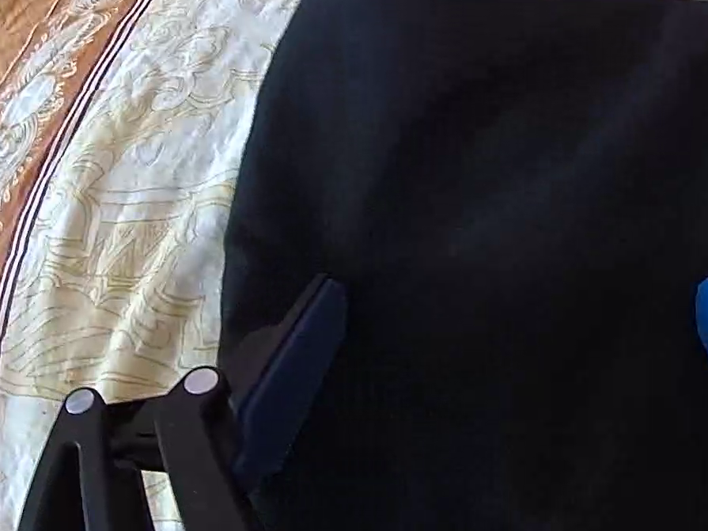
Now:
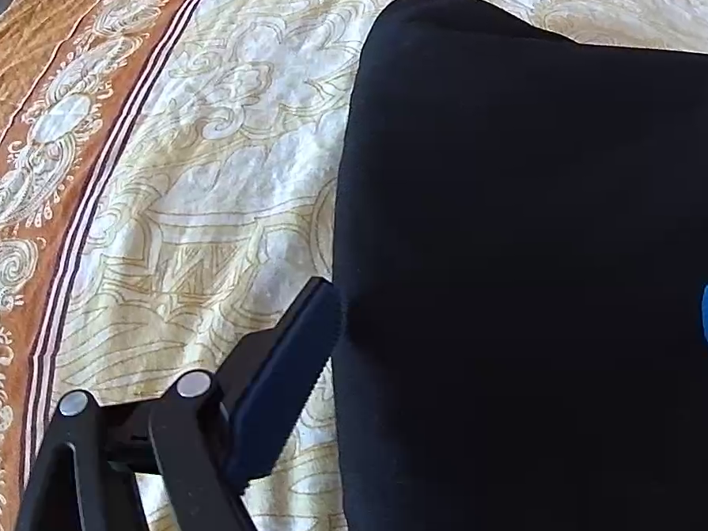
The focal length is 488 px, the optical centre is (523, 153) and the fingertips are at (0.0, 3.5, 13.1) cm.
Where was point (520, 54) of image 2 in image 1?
[474, 2]
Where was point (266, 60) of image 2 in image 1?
[224, 25]
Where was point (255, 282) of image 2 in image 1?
[179, 264]
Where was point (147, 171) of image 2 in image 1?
[94, 147]
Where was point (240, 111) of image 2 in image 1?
[191, 79]
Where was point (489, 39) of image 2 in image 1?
out of view
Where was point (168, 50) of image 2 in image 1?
[133, 22]
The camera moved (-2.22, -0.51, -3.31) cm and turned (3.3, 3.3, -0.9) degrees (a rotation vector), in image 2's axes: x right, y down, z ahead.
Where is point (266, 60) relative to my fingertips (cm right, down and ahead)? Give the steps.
In image 1: (224, 25)
Lens distortion: too large to triangulate
Estimated depth ≈ 23.0 cm
Right of the camera ≈ -13.6 cm
Down from the camera ≈ -4.9 cm
From the fingertips = (right, down, depth) - fingertips = (-13.6, -4.9, 23.0) - (0.0, 3.5, 13.1) = (-13.6, -8.4, 9.9) cm
Would the fingertips close on that exact spot? no
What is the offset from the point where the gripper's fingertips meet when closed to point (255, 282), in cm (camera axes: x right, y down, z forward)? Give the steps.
In image 1: (179, 264)
Lens distortion: too large to triangulate
Estimated depth ≈ 14.7 cm
Right of the camera ≈ -9.3 cm
Down from the camera ≈ 4.5 cm
From the fingertips = (right, down, depth) - fingertips = (-9.3, 4.5, 14.7) - (0.0, 3.5, 13.1) = (-9.3, 1.0, 1.6) cm
Would the fingertips close on that exact spot? no
